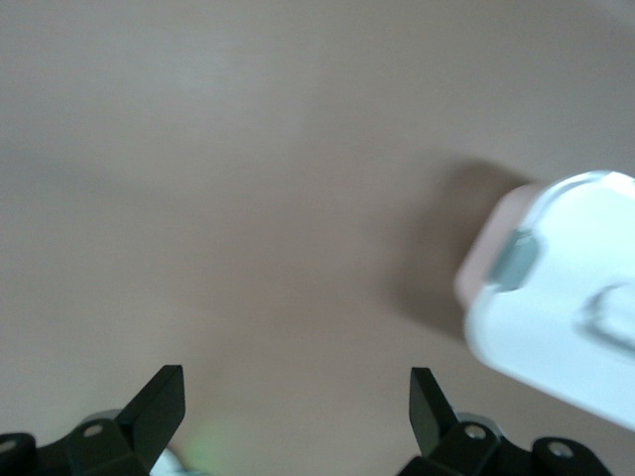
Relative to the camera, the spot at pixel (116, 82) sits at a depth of 51.2 centimetres.
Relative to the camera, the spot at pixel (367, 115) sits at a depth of 51.3 centimetres.
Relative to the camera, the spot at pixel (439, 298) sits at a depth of 57.2 centimetres.
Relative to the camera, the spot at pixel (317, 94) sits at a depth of 50.8 centimetres.
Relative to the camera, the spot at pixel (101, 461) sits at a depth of 8.8 centimetres.
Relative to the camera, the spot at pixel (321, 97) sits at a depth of 50.9 centimetres.
